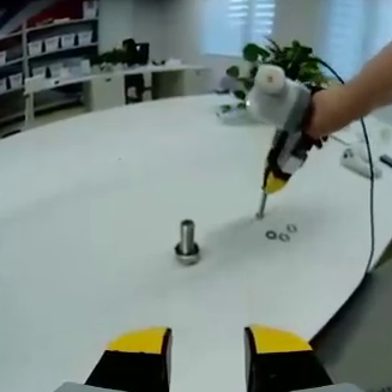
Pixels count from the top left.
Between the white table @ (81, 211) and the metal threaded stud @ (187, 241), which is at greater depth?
The white table.

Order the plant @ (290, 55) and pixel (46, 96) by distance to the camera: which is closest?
The plant @ (290, 55).

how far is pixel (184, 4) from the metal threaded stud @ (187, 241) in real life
Roughly 5.08 m.

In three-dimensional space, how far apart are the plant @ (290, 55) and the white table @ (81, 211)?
Roughly 0.96 m.

